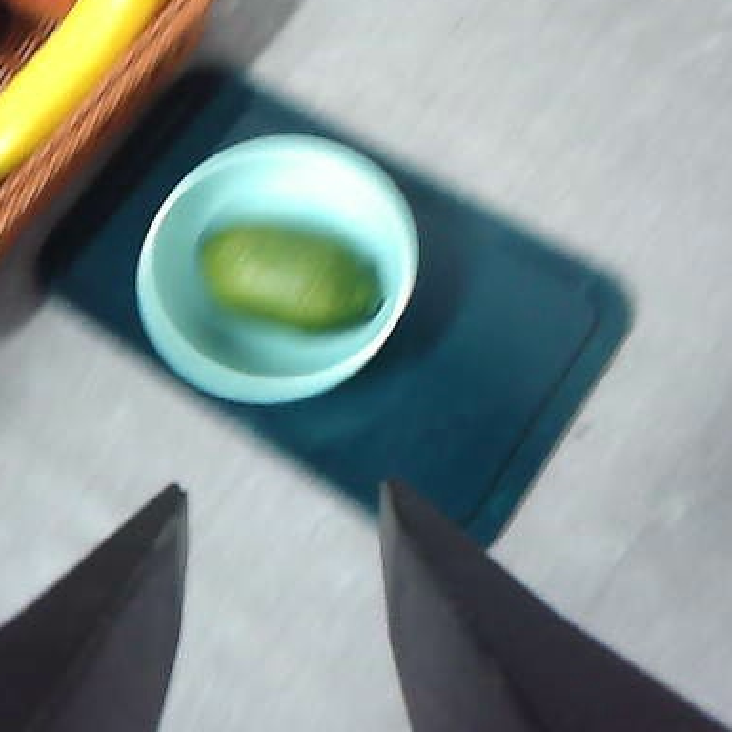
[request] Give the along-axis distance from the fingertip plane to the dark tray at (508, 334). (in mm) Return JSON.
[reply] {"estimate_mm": 274}
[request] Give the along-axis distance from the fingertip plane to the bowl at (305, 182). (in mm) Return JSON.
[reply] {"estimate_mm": 294}
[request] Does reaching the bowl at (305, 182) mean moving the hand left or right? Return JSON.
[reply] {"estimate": "right"}
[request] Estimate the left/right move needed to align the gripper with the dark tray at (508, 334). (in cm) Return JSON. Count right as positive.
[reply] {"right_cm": 10.9}
